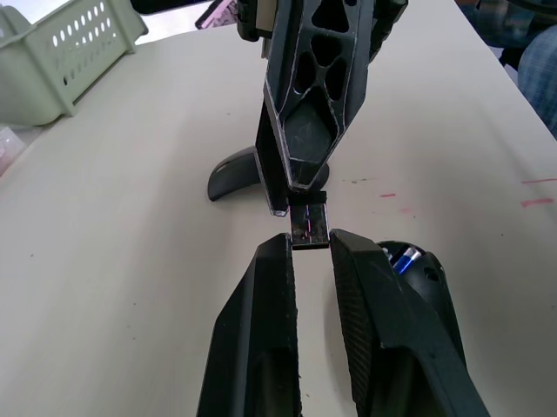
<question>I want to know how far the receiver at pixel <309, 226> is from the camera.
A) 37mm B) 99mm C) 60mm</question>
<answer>B</answer>
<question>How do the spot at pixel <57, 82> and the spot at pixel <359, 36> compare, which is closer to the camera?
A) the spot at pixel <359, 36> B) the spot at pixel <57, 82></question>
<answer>A</answer>
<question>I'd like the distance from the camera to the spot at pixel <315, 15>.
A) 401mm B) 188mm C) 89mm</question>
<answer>C</answer>
